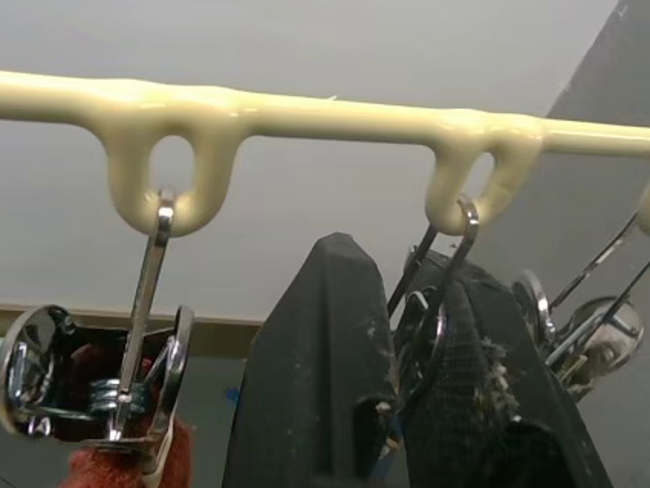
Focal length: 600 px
### At which pixel can you see a silver clip, and how far away, in centimeters?
<465, 231>, 10 cm

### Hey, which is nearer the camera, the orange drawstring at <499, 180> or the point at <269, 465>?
No orange drawstring in this image.

